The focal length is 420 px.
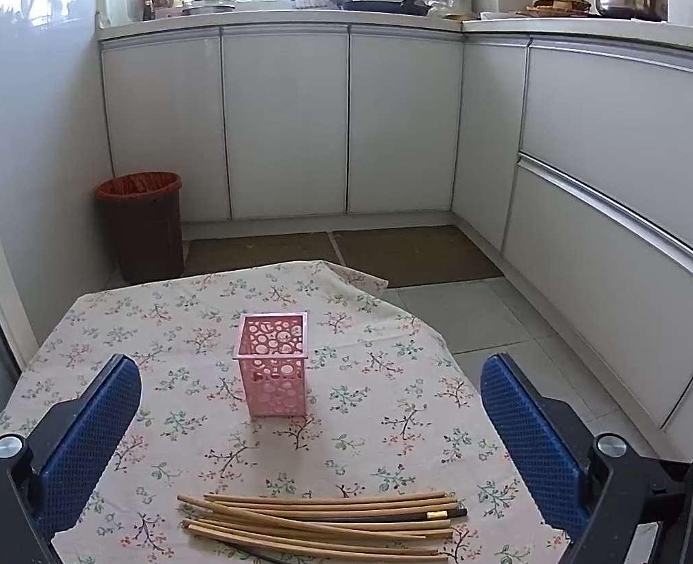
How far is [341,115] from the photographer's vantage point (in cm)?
127.9

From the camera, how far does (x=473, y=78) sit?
1215mm

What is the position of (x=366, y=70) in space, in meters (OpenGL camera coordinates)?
(0.072, 0.666, -1.215)

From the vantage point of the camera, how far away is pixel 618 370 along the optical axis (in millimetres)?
749

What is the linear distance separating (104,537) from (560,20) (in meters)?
1.18

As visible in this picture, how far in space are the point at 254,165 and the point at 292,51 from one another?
1.288 ft

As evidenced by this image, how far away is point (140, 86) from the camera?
3.579 ft

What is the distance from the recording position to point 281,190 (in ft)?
4.53

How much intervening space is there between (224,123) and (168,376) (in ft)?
3.12

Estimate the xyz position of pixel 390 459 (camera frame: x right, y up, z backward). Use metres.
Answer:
(0.049, -0.193, -0.426)

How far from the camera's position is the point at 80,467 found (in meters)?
0.07

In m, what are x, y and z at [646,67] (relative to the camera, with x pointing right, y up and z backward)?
(0.572, 0.374, -0.557)

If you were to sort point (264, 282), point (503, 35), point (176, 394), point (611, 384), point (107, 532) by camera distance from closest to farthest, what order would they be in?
point (107, 532) → point (176, 394) → point (264, 282) → point (611, 384) → point (503, 35)

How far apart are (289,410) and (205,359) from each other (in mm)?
156

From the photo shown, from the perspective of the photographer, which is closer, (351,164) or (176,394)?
(176,394)

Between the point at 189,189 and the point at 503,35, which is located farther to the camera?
the point at 189,189

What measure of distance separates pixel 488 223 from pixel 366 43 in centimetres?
68.7

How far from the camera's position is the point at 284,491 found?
0.39 m

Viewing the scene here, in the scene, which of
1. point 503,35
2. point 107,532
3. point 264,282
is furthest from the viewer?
point 503,35

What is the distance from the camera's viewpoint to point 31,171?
697 mm

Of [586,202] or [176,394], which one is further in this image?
[586,202]

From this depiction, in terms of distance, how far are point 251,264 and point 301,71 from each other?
0.63 metres

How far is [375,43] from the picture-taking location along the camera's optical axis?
117.3 cm
